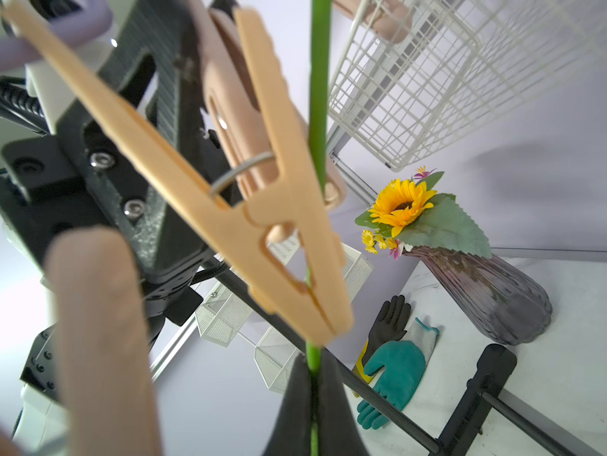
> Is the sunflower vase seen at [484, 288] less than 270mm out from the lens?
no
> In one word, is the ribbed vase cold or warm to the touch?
Unknown
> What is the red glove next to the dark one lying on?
The glove next to the dark one is teal, not red, and it lies on a white marbled surface.
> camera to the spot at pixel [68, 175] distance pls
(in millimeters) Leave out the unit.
95
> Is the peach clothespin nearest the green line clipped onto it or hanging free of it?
Clipped onto it
